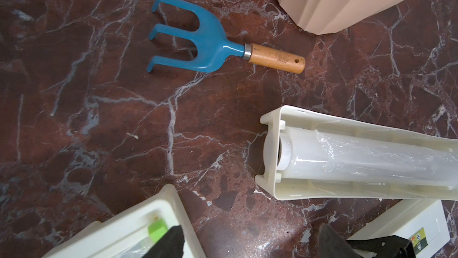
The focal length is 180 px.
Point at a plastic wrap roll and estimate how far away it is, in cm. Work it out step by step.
Pixel: (319, 155)
Opposite edges: (371, 182), (374, 140)
Size in the image = sqrt((374 - 371)^2 + (182 - 140)^2) = 42 px
Physical size ≈ 5.1 cm
Depth = focal length * physical size / size in the image = 180 * 5.1 / 42 = 21.9 cm
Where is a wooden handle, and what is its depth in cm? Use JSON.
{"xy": [266, 56], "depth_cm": 23.1}
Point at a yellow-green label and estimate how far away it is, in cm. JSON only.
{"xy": [418, 239], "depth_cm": 28.4}
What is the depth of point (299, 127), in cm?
23.1
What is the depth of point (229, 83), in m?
0.238
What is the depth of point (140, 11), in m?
0.208
